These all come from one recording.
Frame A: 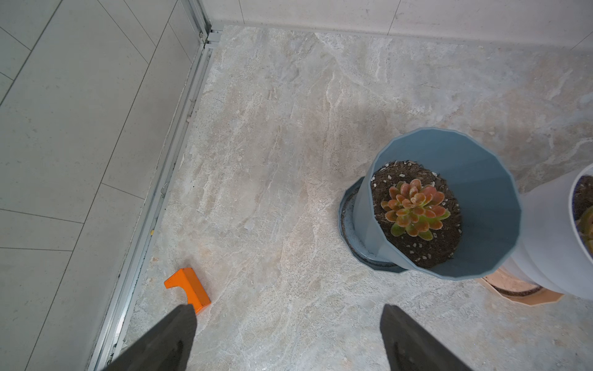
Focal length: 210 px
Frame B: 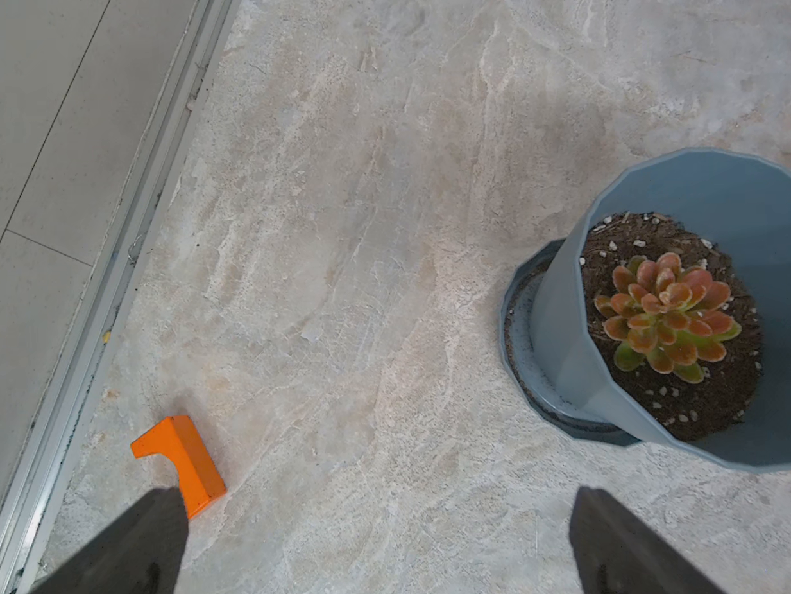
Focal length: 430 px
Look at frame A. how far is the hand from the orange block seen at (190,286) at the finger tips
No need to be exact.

9 inches

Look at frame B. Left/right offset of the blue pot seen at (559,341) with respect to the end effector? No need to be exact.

Right: 4 inches

